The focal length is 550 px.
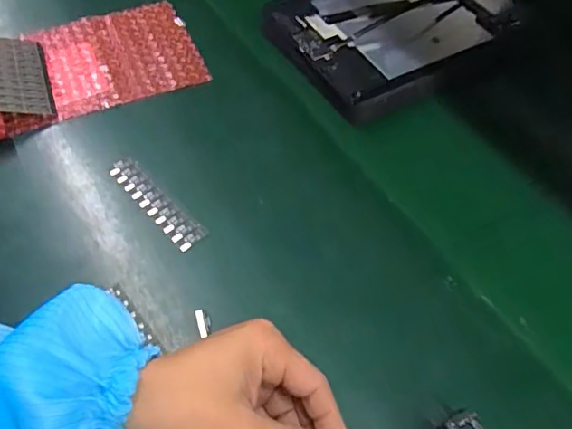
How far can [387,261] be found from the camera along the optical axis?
40.3 centimetres

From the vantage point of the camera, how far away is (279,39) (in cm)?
49.8

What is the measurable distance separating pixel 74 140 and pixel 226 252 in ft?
0.525

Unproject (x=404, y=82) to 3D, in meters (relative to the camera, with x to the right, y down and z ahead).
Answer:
(0.101, -0.113, 0.475)

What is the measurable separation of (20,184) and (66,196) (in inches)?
1.70

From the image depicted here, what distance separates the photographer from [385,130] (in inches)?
18.51

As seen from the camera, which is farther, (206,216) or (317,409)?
(206,216)

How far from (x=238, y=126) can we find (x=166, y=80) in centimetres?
8.2

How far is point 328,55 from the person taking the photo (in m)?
0.479

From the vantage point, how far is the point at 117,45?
1.611 feet

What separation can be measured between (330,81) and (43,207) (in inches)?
10.02

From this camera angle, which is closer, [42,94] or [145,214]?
[145,214]

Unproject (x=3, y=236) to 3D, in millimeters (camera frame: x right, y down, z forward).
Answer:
(-207, 16, 390)

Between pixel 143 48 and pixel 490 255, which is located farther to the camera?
pixel 143 48

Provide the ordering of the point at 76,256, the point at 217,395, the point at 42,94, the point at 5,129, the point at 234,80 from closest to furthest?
the point at 217,395, the point at 76,256, the point at 5,129, the point at 234,80, the point at 42,94

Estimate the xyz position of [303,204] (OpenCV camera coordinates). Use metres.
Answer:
(0.014, -0.007, 0.427)

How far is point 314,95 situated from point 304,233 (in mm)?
130

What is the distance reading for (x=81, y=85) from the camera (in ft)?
1.518

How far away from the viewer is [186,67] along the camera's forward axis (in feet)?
1.581

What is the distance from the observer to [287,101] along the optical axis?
0.469 metres

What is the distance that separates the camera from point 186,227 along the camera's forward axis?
39.4 cm

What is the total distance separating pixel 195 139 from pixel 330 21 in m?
0.183

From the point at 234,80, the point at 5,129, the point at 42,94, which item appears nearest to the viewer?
the point at 5,129
